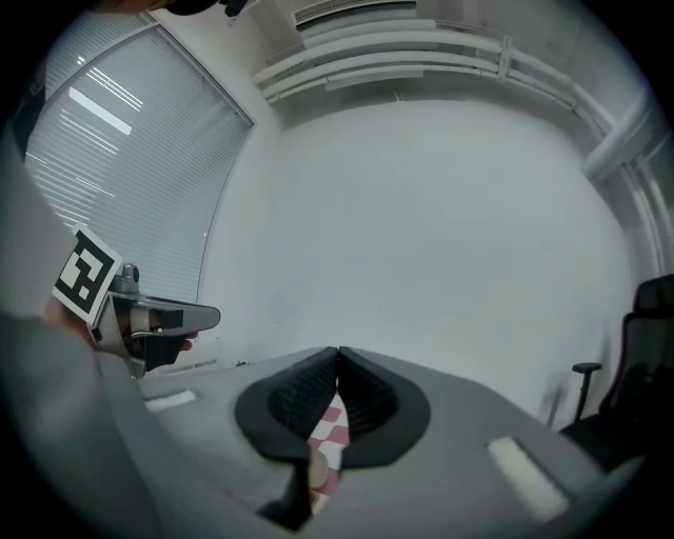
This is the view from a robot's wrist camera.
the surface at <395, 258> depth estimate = 66.6 cm
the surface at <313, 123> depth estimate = 105.4 cm
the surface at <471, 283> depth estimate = 54.3 cm
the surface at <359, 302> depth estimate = 67.9 cm
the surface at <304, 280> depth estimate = 78.7 cm
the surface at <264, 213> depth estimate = 98.2 cm
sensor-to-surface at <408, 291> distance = 62.4 cm
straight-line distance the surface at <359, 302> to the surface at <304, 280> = 29.7 cm
